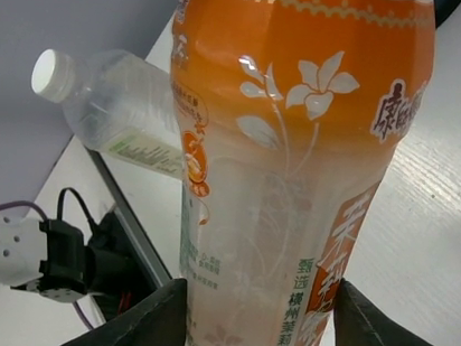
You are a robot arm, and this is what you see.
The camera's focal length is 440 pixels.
the bottle located at 114,96 horizontal side vs hand	left
